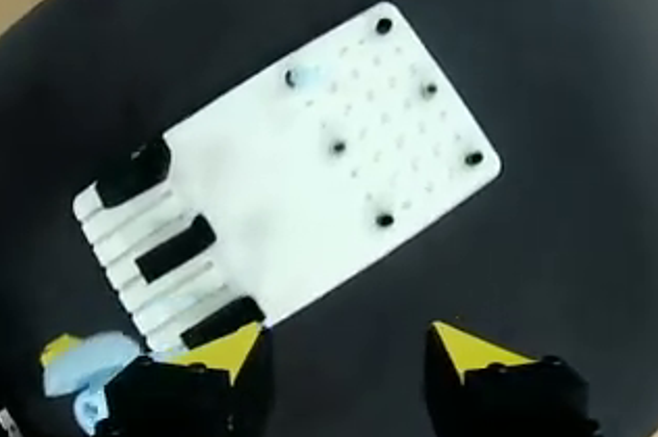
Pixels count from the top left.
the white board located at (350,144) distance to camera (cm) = 31.6
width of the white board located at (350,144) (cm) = 16.0
